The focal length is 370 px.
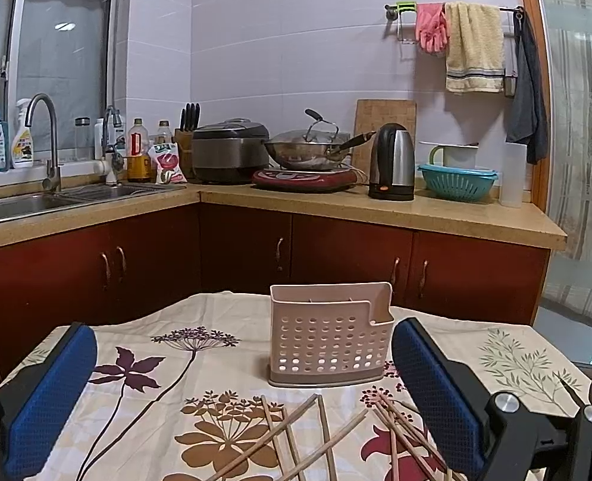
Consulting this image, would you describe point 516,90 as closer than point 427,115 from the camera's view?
Yes

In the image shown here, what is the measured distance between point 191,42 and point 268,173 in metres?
1.130

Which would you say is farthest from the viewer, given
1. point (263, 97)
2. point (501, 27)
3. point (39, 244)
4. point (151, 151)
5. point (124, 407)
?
point (263, 97)

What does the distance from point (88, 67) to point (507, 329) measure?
1.944m

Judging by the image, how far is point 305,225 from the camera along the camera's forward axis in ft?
3.508

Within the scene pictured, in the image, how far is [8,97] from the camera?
104.7 cm

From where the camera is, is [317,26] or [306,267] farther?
[317,26]

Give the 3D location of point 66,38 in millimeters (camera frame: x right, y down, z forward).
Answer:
(-1059, -968, 1283)

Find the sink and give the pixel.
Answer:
[50, 204]

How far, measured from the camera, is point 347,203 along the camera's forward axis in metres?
1.037

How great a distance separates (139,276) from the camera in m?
1.035

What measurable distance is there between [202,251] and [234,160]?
0.358 meters

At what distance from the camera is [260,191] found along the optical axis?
120.3 centimetres

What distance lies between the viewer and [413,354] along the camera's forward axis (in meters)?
0.106

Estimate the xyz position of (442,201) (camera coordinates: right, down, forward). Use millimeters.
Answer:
(484, -122, 1127)

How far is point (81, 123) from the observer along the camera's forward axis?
1.332 meters

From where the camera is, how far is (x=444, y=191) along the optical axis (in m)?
1.161

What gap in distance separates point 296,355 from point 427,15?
1300 millimetres
